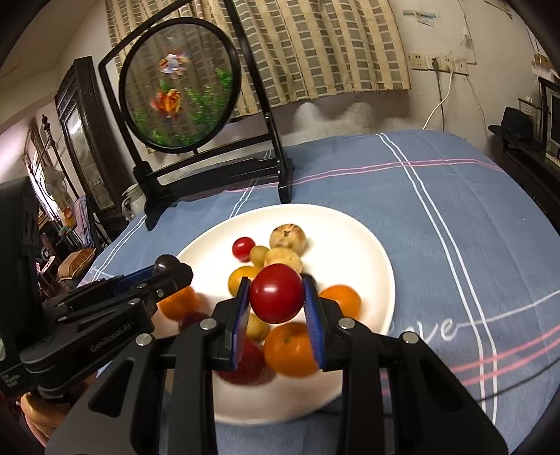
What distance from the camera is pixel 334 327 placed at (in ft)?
0.249

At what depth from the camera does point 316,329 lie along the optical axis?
7.5 cm

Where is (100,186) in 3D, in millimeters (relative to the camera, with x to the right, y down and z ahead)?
(-1340, -317, 1200)

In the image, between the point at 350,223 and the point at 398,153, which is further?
the point at 398,153

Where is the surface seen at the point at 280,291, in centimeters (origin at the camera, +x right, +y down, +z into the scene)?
(0.2, 3.0, 10.1)

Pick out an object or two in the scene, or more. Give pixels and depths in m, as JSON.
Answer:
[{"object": "red tomato", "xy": [277, 293], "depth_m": 0.100}, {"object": "plate", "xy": [371, 245], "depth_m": 0.191}]

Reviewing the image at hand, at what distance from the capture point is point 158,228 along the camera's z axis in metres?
0.435

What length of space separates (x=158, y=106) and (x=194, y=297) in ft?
1.271

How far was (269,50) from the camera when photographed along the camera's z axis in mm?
663

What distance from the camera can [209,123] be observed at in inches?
14.31

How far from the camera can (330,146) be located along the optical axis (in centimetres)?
46.6

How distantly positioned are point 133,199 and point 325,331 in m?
1.080

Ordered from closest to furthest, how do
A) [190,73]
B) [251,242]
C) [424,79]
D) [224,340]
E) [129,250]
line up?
[224,340] < [251,242] < [190,73] < [129,250] < [424,79]

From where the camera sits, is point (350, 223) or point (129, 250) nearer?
point (350, 223)

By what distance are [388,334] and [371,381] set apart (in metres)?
0.125

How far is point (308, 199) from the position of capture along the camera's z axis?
336mm

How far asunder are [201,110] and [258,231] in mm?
264

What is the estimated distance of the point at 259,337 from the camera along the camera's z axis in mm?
164
